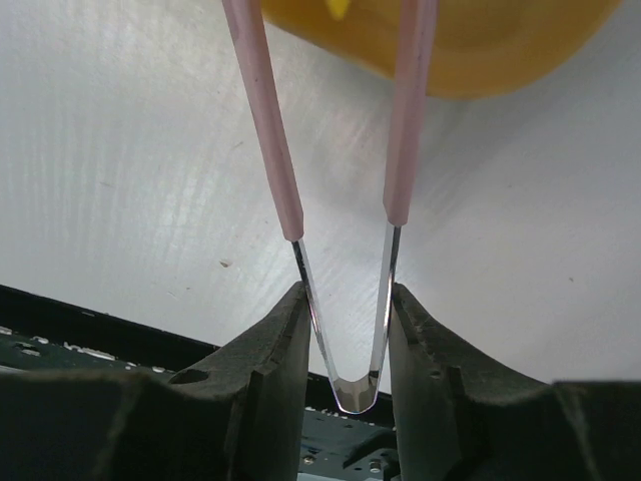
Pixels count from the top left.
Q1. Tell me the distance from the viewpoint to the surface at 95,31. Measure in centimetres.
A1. 12.6 cm

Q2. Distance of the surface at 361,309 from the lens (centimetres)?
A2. 21.2 cm

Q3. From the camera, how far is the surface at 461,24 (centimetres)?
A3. 11.1 cm

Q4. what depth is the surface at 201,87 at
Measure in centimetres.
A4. 13.5 cm

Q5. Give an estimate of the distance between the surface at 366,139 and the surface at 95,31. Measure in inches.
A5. 3.3 in

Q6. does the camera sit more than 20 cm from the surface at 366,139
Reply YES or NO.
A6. NO

